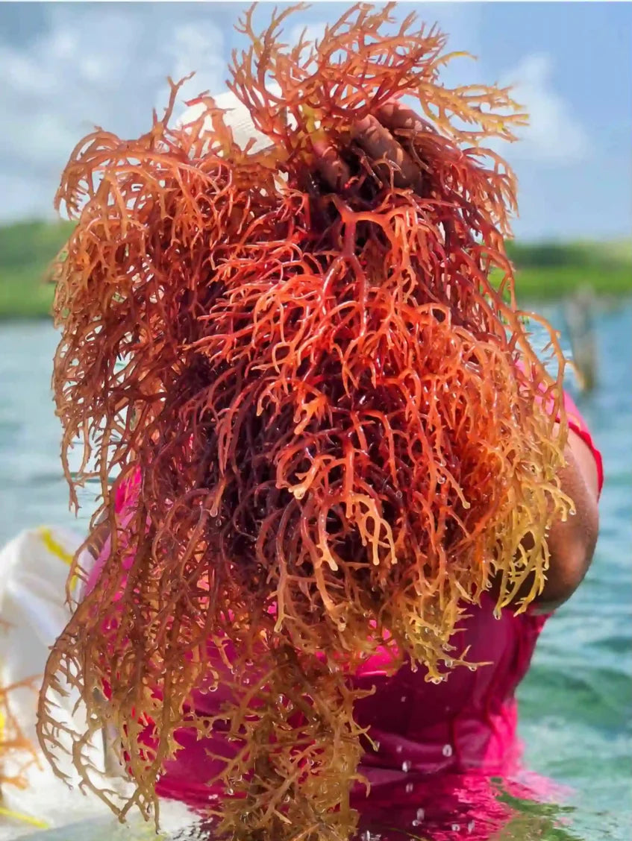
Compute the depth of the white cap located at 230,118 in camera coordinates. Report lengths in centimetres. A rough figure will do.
About 171 cm from the camera.
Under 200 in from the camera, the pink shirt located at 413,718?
Yes
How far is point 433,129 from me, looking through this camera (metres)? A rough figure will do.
Roughly 1.36 m from the viewpoint.
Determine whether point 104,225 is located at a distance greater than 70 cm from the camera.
Yes
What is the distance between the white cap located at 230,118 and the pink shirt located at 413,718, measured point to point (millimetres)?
It's about 853 mm.
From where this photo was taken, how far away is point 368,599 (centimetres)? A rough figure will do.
Looks like 133 cm.
